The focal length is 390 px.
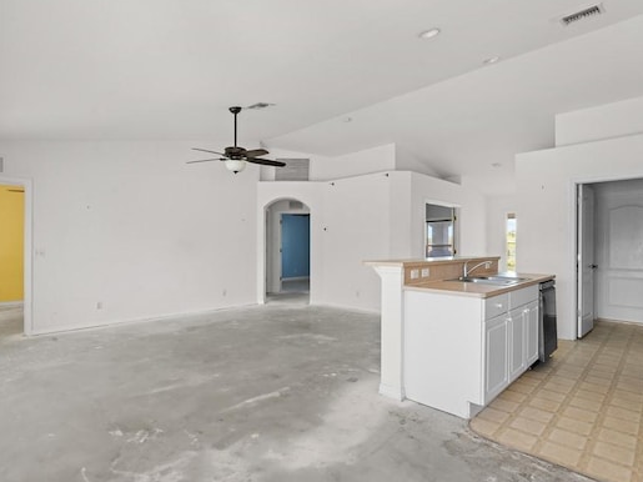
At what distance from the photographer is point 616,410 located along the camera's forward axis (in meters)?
2.89

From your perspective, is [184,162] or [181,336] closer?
[181,336]

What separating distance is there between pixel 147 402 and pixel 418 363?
84.3 inches

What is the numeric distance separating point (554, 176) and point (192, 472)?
5.31m

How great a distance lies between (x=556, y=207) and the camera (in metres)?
5.17

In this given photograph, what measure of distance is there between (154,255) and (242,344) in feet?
8.39

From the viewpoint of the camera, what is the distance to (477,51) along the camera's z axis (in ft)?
11.9

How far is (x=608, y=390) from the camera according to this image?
3276 mm

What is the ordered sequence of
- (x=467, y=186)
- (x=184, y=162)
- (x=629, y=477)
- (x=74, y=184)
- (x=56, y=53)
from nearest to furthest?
1. (x=629, y=477)
2. (x=56, y=53)
3. (x=74, y=184)
4. (x=184, y=162)
5. (x=467, y=186)

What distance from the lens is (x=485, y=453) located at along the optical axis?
7.46ft

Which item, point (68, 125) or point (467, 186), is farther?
point (467, 186)

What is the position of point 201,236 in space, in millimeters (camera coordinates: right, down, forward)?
(-2125, -73, 6864)

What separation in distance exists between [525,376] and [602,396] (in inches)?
23.0

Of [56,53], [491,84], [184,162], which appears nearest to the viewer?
[56,53]

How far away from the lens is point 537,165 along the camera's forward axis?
17.5 feet

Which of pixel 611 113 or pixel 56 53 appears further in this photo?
pixel 611 113

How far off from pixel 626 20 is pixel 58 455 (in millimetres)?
5264

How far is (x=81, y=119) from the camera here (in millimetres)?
4532

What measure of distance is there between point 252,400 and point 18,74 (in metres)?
3.17

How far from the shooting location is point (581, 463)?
2170 mm

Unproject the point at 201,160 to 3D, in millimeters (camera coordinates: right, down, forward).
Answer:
(-2031, -1358, 6585)

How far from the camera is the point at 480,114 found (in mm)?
5603

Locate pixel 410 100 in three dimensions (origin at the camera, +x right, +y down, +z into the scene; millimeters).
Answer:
(1190, -1887, 5283)
